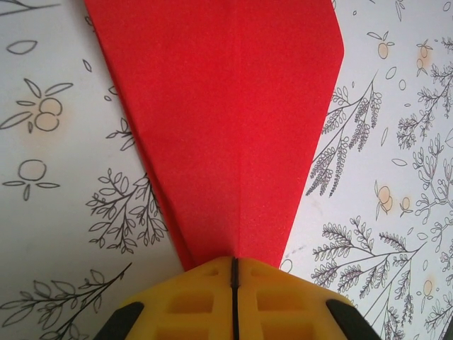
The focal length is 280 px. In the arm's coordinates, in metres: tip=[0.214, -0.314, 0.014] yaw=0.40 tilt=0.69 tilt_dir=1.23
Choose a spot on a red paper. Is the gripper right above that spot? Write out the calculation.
Red paper: pixel (225, 81)
Where the gripper would land: (230, 269)
Offset right in the picture ≈ -0.005 m
Offset up in the picture ≈ 0.064 m
Picture right, in the arm's axes = (cos(yaw), sin(yaw)) = (cos(0.40), sin(0.40)) = (0.921, 0.389)
Picture up, in the arm's axes = (-sin(yaw), cos(yaw)) = (-0.389, 0.921)
Move = offset right * picture right + offset up * picture up = -0.005 * (0.921, 0.389) + 0.064 * (-0.389, 0.921) = (-0.030, 0.057) m
New position = tip + move = (0.214, -0.314) + (-0.030, 0.057) = (0.184, -0.257) m
Length of the move = sqrt((-0.030)^2 + 0.057^2) = 0.064 m
Lined up (within 0.02 m)? 0.064 >= 0.02, so no
